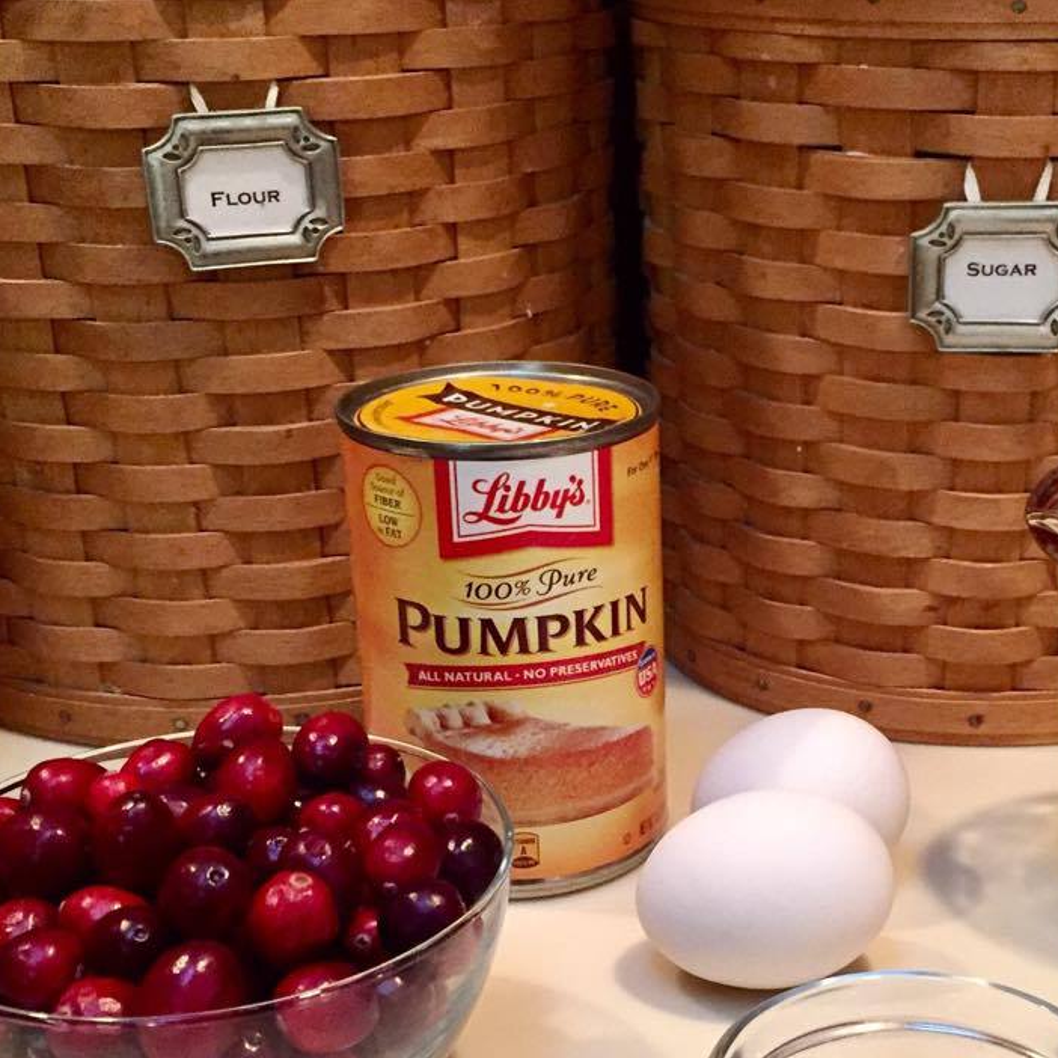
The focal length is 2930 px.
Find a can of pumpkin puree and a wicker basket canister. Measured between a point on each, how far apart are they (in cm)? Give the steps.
Can of pumpkin puree: at (517, 594), depth ~ 71.8 cm
Wicker basket canister: at (834, 207), depth ~ 78.4 cm
Offset in the image plane ~ 13.2 cm
Depth offset = 78.4 - 71.8 = 6.6 cm
Distance = sqrt(offset in the image plane**2 + depth offset**2) = sqrt(13.2**2 + 6.6**2) = 14.8 cm
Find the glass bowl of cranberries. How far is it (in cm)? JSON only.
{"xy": [199, 942], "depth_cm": 61.2}
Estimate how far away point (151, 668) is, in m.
0.82
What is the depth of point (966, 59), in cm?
75.5
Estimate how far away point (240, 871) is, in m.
0.62
